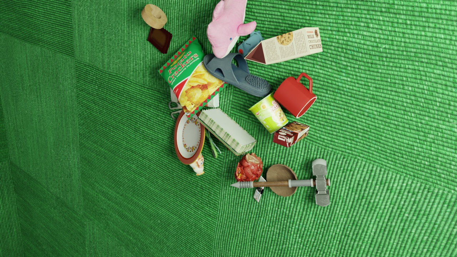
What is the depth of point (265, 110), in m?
1.00
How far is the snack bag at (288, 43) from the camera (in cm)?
96.6
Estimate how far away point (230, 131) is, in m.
1.12
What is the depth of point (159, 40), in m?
1.29
